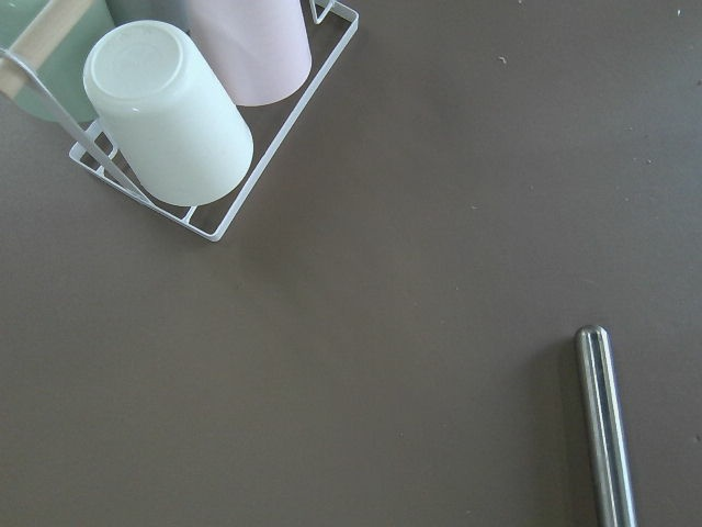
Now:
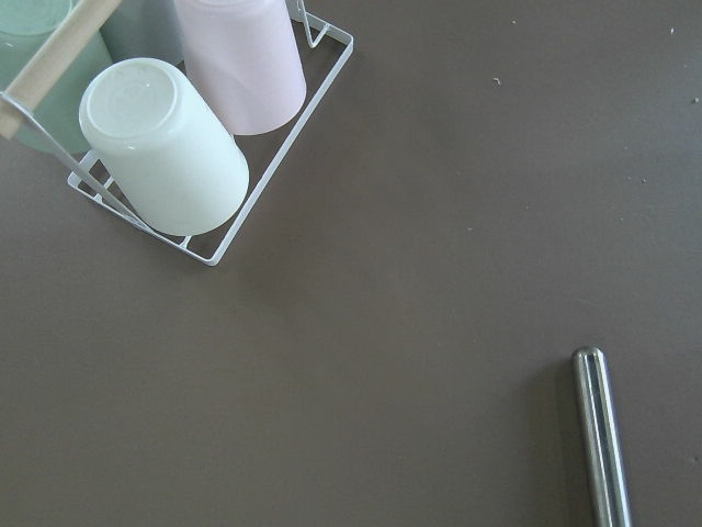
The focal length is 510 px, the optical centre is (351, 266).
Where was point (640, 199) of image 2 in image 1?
[645, 179]
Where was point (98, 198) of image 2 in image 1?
[100, 171]
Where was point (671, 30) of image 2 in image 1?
[678, 12]
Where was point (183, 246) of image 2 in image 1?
[186, 221]
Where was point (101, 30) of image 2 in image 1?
out of view
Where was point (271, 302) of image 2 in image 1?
[273, 278]
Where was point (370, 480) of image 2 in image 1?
[371, 456]
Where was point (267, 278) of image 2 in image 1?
[269, 254]
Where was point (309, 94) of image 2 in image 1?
[314, 69]
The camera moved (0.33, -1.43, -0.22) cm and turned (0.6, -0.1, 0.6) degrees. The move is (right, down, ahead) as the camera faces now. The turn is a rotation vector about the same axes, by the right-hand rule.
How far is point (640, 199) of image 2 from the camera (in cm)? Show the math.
Match in image 1: (645, 179)
Lens distortion: small
Corrected for the turn = (645, 179) rotated by (-0.6, 0.1, -0.6) degrees = (645, 181)
Shift in y = 181 - 199 = -18 px
Pixels from centre = 181 - 266 = -85 px
Depth = (focal length · move down - pixels from centre · move ahead) / shift = (510 · (-1.43) - (-85) · (-0.22)) / (-18) = (-729.3 - 18.7) / (-18) = -748 / (-18) = 41.6 cm
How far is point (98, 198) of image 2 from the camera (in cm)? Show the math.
Match in image 1: (100, 171)
Lens distortion: small
Corrected for the turn = (100, 171) rotated by (-0.6, 0.1, -0.6) degrees = (101, 179)
Shift in y = 179 - 198 = -19 px
Pixels from centre = 179 - 266 = -87 px
Depth = (focal length · move down - pixels from centre · move ahead) / shift = (510 · (-1.43) - (-87) · (-0.22)) / (-19) = (-729.3 - 19.14) / (-19) = -748.44 / (-19) = 39.4 cm
